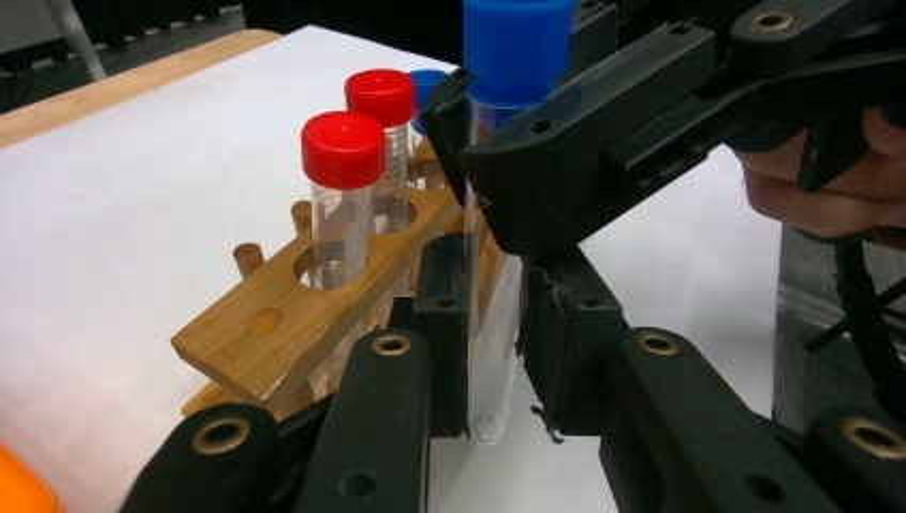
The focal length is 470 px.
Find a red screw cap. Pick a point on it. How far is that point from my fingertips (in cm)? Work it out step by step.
Where the fingertips would meet: pixel (492, 288), depth ≈ 11.4 cm
Red screw cap: pixel (340, 133), depth ≈ 11.4 cm
Forward = object depth − fingertip depth = 11.4 − 11.4 = 0.0 cm
Right of the fingertips ≈ -3.7 cm
Down from the fingertips ≈ -3.8 cm
Distance = √(forward² + right² + down²) = √(0.0² + (-3.7)² + (-3.8)²) = 5.3 cm
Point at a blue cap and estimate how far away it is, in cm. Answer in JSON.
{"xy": [518, 28], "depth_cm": 5.6}
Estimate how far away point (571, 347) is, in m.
0.074
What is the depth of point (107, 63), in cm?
181.6
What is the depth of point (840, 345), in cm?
110.6
